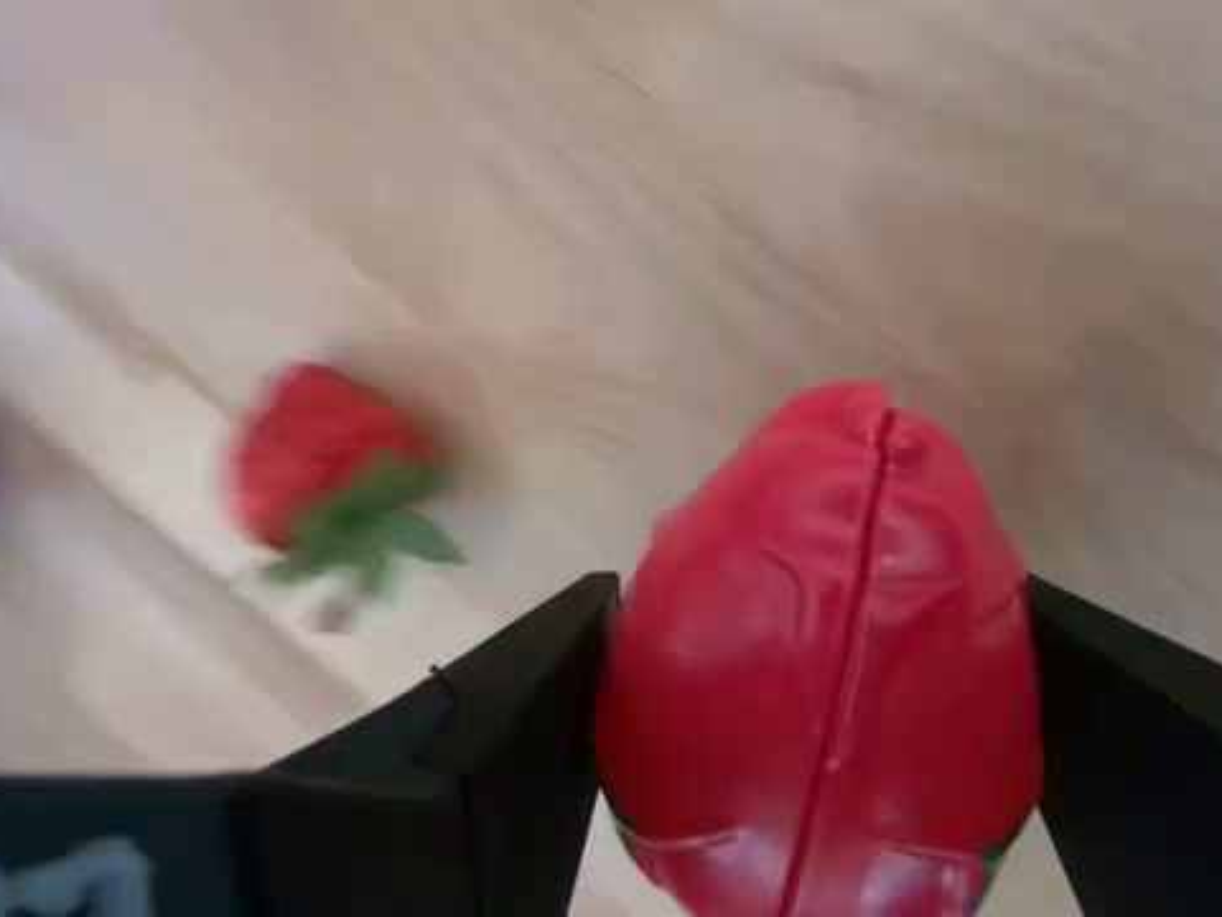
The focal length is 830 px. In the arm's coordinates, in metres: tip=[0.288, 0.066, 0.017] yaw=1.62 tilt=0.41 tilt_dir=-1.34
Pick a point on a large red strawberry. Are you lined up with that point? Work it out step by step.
Large red strawberry: pixel (821, 648)
Going straight down, the gripper lands at: (801, 602)
Error right in the image ≈ 0.012 m
Error up in the image ≈ 0.019 m, ignoring height (the point only appears below the landing spot because of the viewpoint)
Image right, in the arm's axes = (cos(yaw), sin(yaw)) = (cos(1.62), sin(1.62)) = (-0.049, 0.999)
Image up, in the arm's axes = (-sin(yaw), cos(yaw)) = (-0.999, -0.049)
Move = error right × image right + error up × image up = 0.012 × (-0.049, 0.999) + 0.019 × (-0.999, -0.049) = (-0.020, 0.011) m
Goal = tip + move = (0.288, 0.066) + (-0.020, 0.011) = (0.268, 0.077) m
Length of the move = √((-0.020)² + 0.011²) = 0.023 m
Lined up (within 0.02 m)? 0.023 ≥ 0.02, so no
